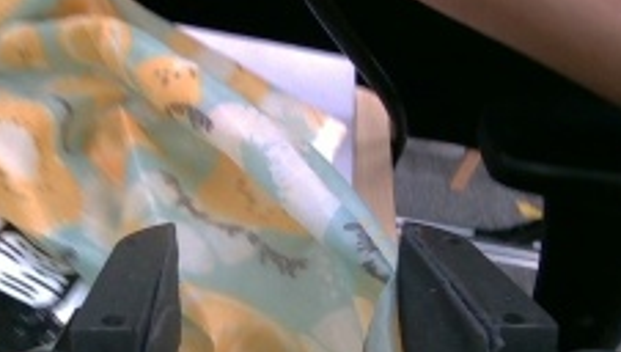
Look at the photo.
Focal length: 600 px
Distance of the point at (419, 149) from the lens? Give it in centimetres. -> 164.9 centimetres
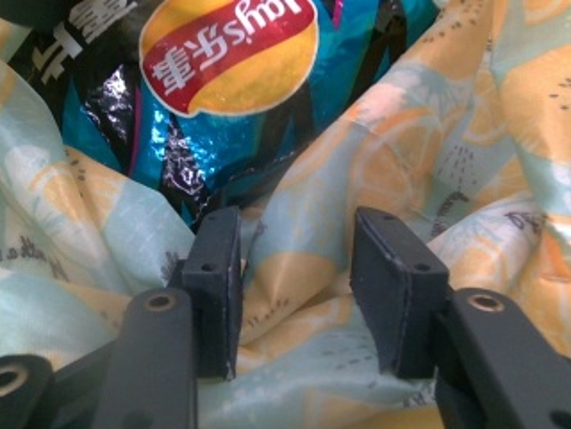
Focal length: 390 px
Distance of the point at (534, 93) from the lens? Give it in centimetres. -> 10.5 centimetres
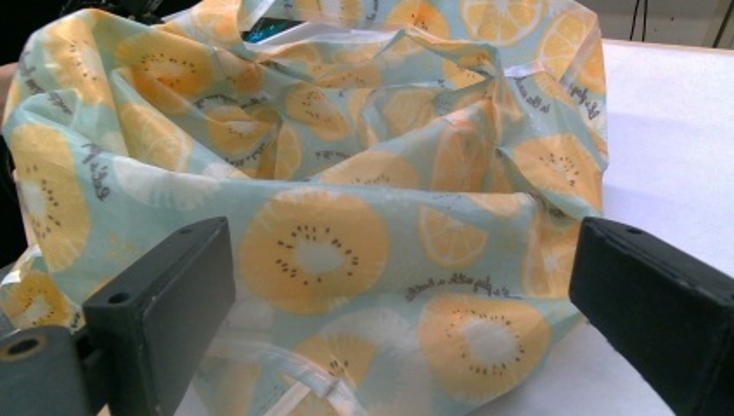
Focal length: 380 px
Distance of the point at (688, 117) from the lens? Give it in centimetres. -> 27.8 centimetres
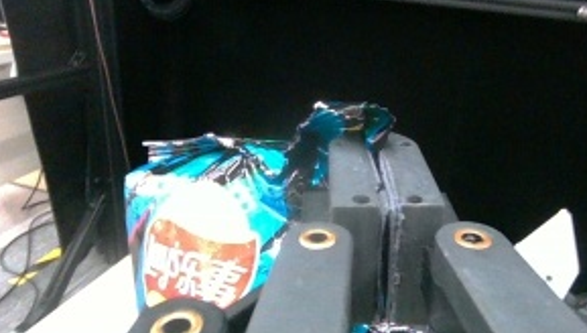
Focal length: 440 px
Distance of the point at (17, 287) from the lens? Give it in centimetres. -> 152.0 centimetres
